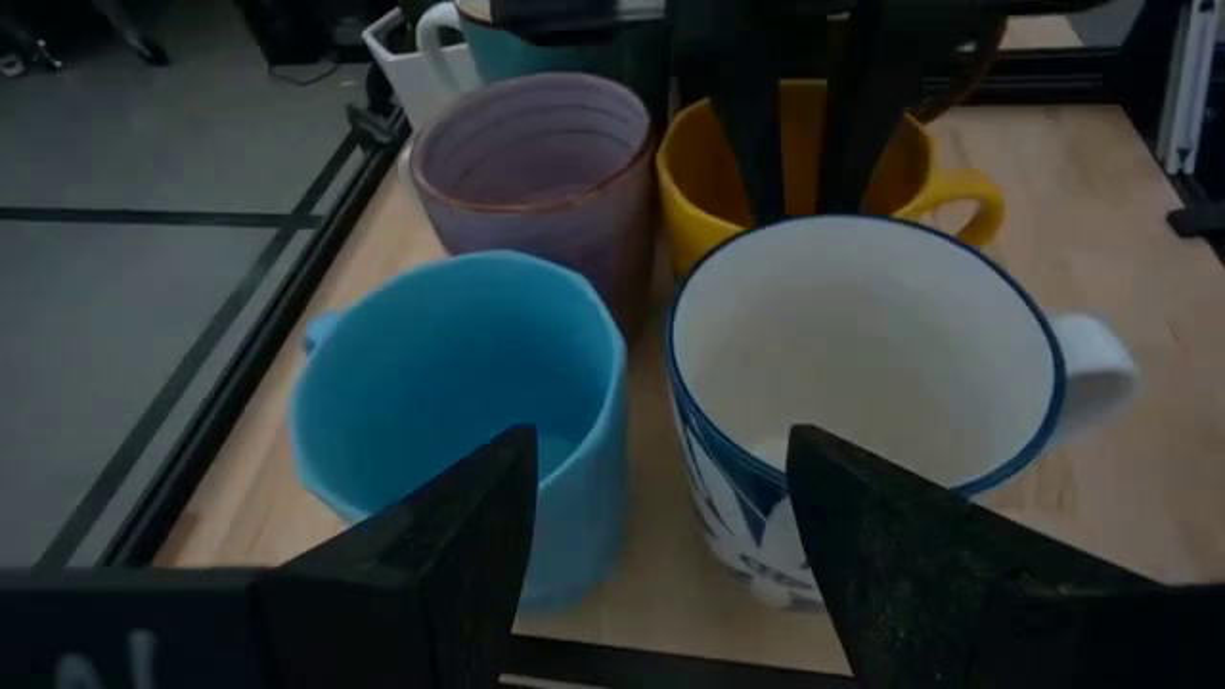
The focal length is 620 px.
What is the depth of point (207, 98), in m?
2.658
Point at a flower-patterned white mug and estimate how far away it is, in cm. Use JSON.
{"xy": [856, 328], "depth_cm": 17.4}
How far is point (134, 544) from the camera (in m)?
0.384
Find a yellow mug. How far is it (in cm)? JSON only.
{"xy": [695, 221], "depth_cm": 20.0}
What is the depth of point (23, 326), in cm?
185.3
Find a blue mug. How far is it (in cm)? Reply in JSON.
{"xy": [479, 351], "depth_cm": 20.3}
